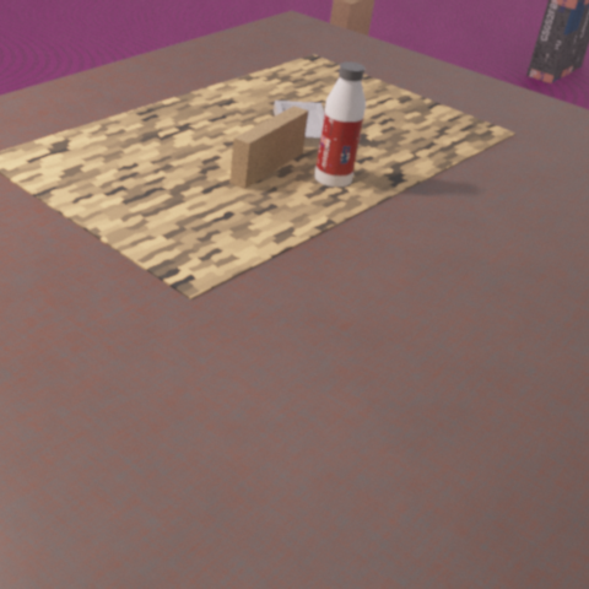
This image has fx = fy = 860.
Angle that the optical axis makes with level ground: 34 degrees
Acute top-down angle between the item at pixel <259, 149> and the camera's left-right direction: 58 degrees
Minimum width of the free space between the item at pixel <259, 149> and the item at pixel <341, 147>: 4.2 cm
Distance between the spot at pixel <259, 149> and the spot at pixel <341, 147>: 10.3 cm
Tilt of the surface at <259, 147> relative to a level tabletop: 90 degrees
